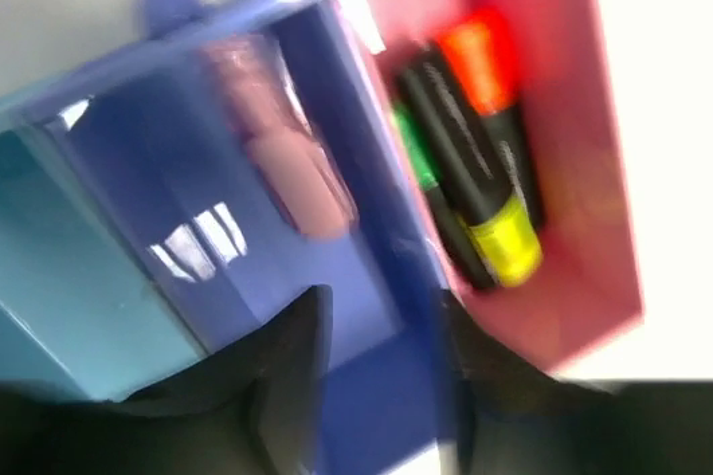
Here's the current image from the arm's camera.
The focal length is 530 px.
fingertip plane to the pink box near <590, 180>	6.4 cm
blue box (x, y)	<369, 235>
